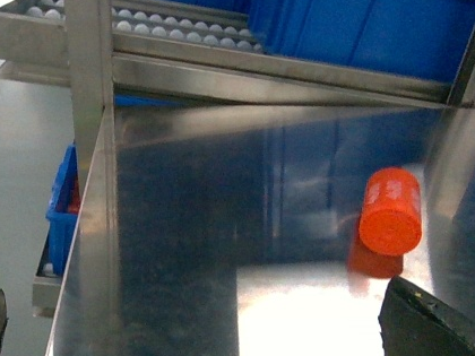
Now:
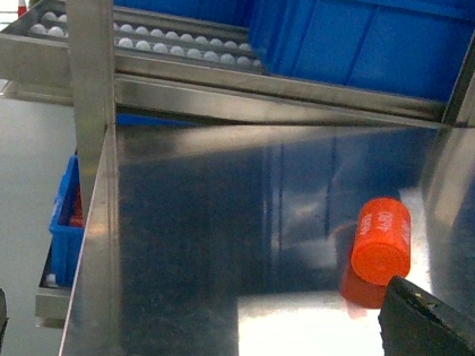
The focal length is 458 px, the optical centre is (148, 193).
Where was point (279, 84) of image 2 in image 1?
[281, 64]
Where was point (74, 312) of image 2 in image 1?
[69, 282]
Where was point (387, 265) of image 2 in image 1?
[396, 233]
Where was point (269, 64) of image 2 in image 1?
[270, 47]
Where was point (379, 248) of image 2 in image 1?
[388, 216]
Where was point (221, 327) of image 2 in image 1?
[223, 296]
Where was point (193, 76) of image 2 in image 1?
[193, 56]
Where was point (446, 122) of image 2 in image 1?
[451, 103]
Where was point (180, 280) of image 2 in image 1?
[180, 252]
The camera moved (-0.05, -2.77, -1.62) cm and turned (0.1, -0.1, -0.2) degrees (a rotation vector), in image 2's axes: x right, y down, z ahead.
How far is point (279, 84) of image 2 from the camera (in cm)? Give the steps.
In image 1: (281, 64)
Lens distortion: small
Without the rotation = (281, 64) rotated by (-0.1, 0.1, 0.2) degrees = (282, 65)
Parallax in y = 65 - 84 = -19 px
Pixels from centre = 65 - 193 = -128 px
Depth = (focal length * move down - pixels from centre * move ahead) / parallax = (458 * (-2.77) - (-128) * (-1.62)) / (-19) = (-1268.66 - 207.36) / (-19) = -1476.02 / (-19) = 77.7 cm
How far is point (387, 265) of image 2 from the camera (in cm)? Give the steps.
In image 1: (396, 233)
Lens distortion: small
Without the rotation = (396, 233) rotated by (-0.1, 0.1, 0.2) degrees = (397, 235)
Parallax in y = 235 - 265 = -30 px
Pixels from centre = 235 - 193 = 42 px
Depth = (focal length * move down - pixels from centre * move ahead) / parallax = (458 * (-2.77) - 42 * (-1.62)) / (-30) = (-1268.66 - (-68.04)) / (-30) = -1200.62 / (-30) = 40.0 cm
